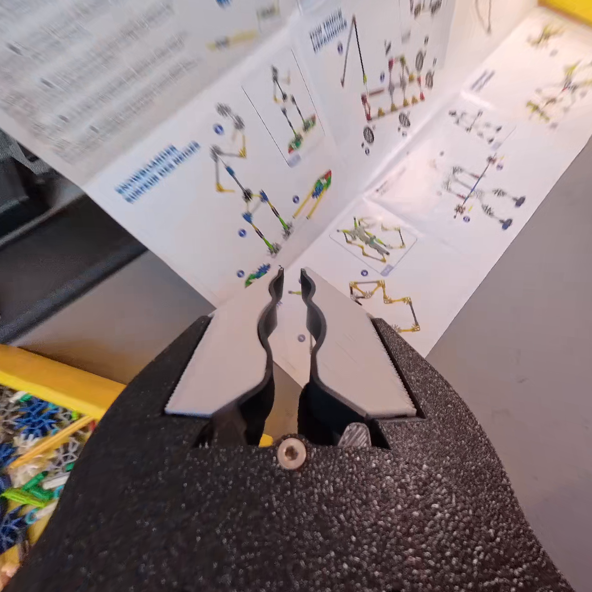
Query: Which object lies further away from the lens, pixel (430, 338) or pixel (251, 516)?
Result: pixel (430, 338)
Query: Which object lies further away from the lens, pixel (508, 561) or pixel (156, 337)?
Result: pixel (156, 337)
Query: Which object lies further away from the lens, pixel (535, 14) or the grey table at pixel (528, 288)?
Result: pixel (535, 14)
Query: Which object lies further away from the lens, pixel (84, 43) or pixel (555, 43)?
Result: pixel (555, 43)
